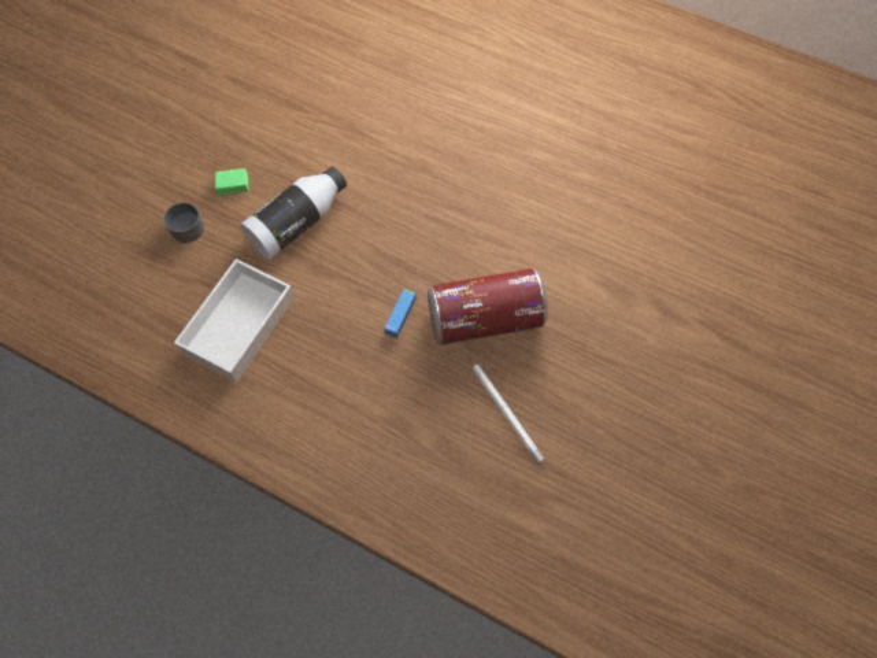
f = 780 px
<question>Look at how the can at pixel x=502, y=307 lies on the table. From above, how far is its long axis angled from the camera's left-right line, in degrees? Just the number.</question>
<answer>11</answer>
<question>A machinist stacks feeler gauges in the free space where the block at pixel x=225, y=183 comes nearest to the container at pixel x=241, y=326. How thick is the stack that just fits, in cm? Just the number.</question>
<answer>11</answer>
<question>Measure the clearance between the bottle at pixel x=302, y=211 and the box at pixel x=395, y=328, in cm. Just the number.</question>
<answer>14</answer>
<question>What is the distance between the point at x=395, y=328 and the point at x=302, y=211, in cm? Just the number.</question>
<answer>18</answer>
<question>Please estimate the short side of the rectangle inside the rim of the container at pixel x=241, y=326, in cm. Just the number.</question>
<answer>7</answer>
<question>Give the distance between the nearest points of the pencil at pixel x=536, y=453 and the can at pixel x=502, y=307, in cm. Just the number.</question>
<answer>2</answer>
